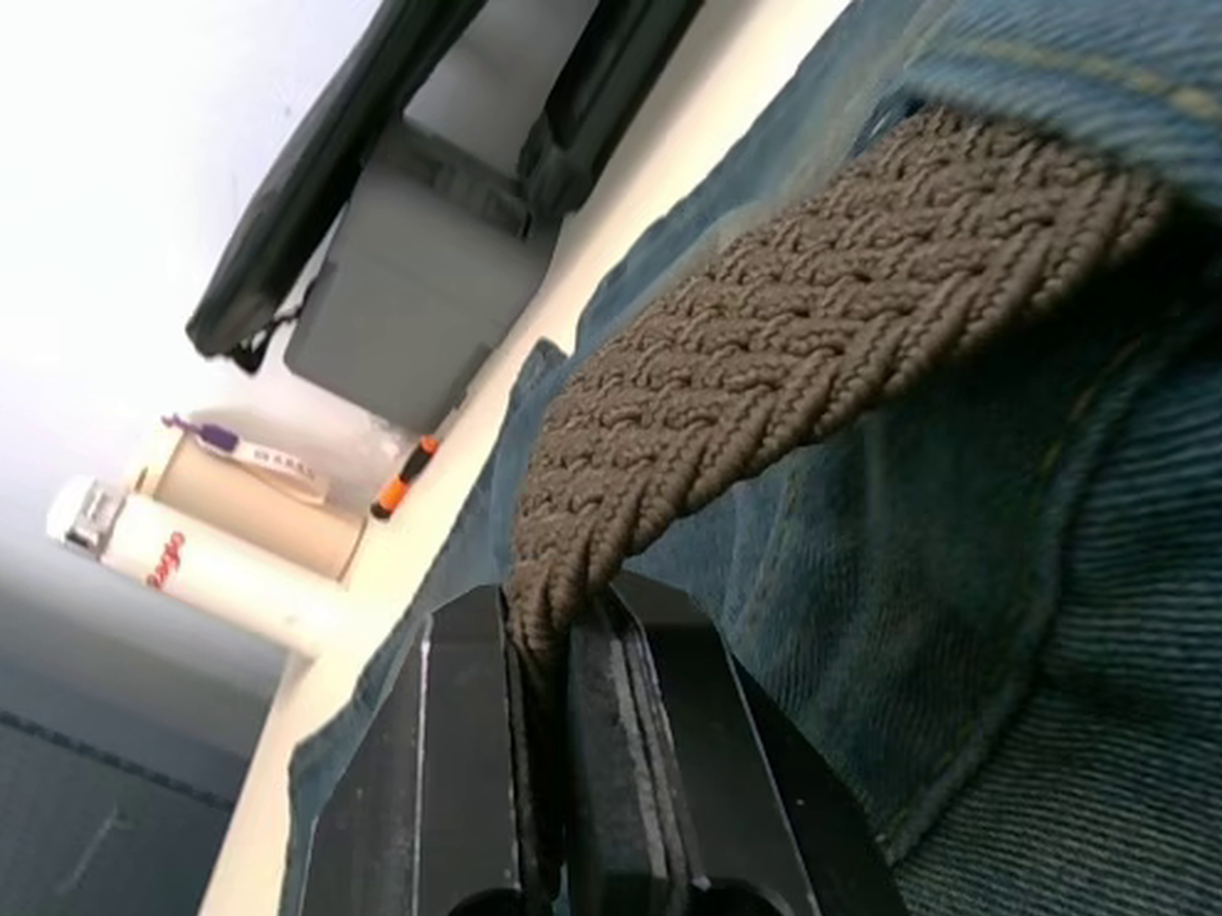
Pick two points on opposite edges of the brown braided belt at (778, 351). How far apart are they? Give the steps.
True span: about 4.9 cm
Edges: (513, 537), (1071, 147)
Span in pixels = sqrt((1071 - 513)^2 + (537 - 147)^2) = 681 px
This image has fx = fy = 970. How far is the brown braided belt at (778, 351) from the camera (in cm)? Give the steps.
Depth = focal length * true span / span in pixels = 970 * 4.9 / 681 = 7.0 cm
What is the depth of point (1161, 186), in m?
0.06
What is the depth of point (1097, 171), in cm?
6.3
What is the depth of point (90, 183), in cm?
75.2
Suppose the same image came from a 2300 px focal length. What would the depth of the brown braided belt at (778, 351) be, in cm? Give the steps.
Depth = focal length * true span / span in pixels = 2300 * 4.9 / 681 = 16.5 cm
